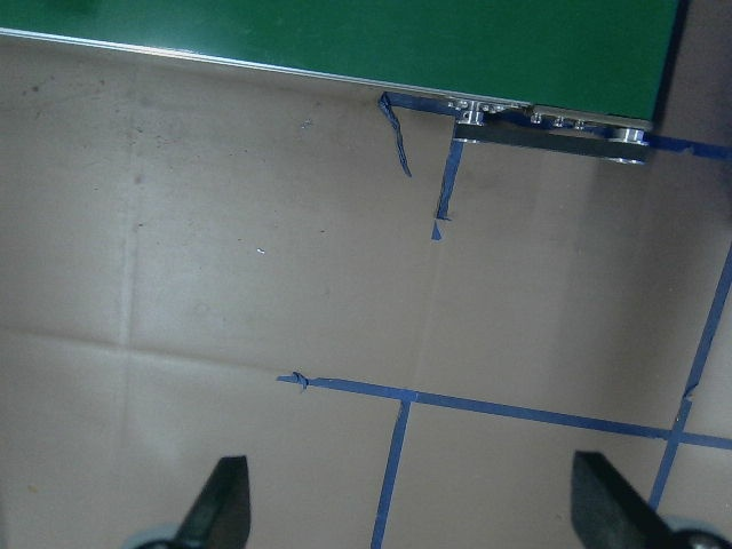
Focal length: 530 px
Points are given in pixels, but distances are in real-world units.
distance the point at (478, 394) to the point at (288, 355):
16.6cm
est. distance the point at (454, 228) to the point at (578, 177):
10.3cm
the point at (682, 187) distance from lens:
41.6cm
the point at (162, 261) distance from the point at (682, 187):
41.9cm
